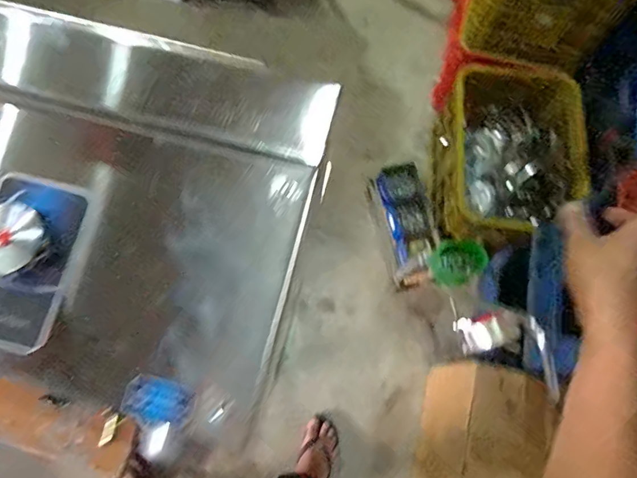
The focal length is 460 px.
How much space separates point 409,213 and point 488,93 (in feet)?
1.522

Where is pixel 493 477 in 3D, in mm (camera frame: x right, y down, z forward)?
(420, 579, 1158)

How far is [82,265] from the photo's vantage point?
308 millimetres

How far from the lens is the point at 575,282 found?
18.30 inches

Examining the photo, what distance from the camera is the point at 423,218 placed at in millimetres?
1514

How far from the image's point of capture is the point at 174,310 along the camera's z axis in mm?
311

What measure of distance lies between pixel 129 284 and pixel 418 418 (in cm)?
124.5

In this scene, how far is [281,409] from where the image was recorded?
1454 mm

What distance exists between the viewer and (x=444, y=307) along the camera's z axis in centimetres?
159.0

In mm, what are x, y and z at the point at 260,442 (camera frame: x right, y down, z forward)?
(-177, 609, 1367)

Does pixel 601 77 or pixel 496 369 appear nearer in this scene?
pixel 496 369

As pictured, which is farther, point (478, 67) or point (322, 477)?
point (478, 67)

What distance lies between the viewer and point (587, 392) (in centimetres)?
41.7

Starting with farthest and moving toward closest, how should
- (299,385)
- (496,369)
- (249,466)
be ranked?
(299,385)
(249,466)
(496,369)

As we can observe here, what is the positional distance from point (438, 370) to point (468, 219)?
1.541 ft

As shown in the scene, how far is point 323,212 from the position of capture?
5.601ft

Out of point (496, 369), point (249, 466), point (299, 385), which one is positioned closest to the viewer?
point (496, 369)

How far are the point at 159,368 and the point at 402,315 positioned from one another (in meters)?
1.259

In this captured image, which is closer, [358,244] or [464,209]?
[464,209]

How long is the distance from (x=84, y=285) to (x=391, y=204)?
132.8 centimetres

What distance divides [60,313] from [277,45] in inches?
81.55

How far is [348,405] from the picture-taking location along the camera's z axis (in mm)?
1432

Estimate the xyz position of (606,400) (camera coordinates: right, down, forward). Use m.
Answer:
(0.237, 0.134, 0.403)
